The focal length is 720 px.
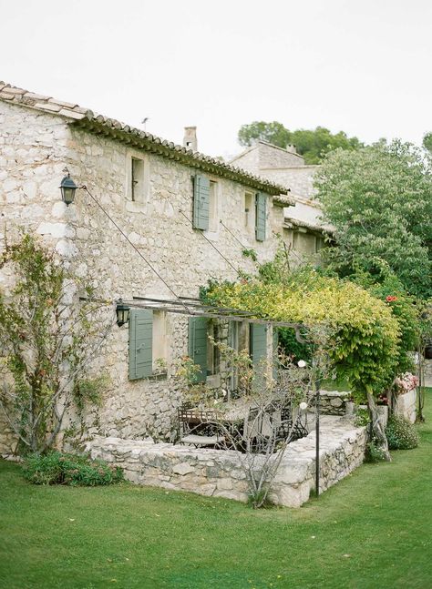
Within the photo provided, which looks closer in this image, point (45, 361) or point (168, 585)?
point (168, 585)

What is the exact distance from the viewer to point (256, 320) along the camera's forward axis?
11422 mm

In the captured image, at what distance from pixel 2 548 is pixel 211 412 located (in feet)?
16.0

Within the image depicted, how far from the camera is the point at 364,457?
1316 cm

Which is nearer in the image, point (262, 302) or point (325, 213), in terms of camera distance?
point (262, 302)

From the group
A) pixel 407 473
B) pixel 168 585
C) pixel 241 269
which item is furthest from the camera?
pixel 241 269

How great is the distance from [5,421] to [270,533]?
4608 mm

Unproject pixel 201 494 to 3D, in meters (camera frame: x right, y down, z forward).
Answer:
(-0.20, 2.77, 9.94)

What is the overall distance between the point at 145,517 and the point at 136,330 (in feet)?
13.4

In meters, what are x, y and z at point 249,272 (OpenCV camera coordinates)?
(0.78, -0.51, 16.88)

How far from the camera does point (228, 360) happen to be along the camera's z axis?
10.7m

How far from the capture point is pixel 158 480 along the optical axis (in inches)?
401

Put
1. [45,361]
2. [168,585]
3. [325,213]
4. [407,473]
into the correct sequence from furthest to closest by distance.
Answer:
[325,213], [407,473], [45,361], [168,585]

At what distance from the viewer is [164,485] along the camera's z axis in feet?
33.3

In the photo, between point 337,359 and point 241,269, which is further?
point 241,269

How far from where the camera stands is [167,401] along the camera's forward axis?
13.4 metres

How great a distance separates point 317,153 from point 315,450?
40051mm

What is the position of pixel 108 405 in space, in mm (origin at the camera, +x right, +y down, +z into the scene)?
(-1726, 1792, 11594)

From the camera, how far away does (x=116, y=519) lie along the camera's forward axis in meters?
8.50

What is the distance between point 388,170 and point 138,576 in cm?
1966

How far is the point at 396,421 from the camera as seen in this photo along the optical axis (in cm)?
1481

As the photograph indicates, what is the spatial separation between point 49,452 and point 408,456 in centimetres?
696

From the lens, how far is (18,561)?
695 centimetres
